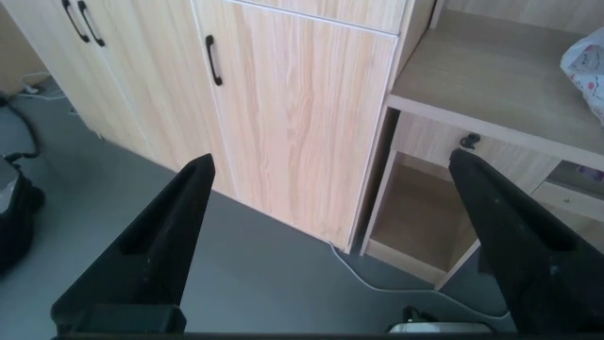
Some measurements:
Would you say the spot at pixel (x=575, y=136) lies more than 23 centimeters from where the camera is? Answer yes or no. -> yes
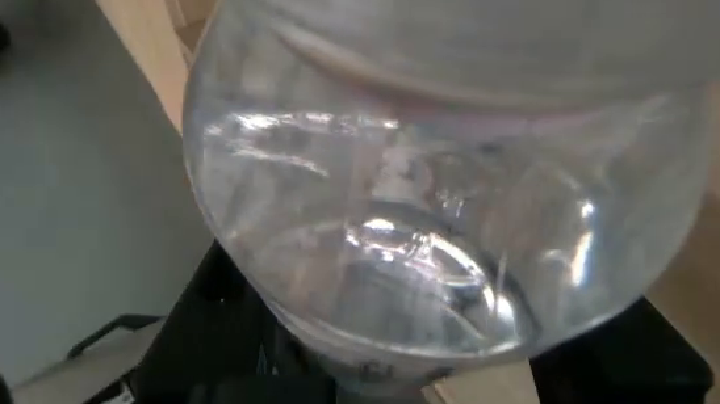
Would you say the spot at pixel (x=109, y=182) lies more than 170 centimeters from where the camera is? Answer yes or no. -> no
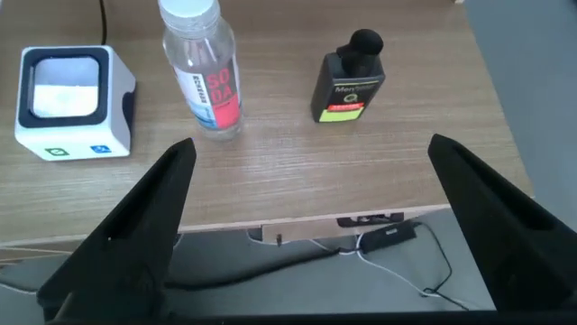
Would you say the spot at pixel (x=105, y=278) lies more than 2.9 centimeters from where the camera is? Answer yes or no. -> yes
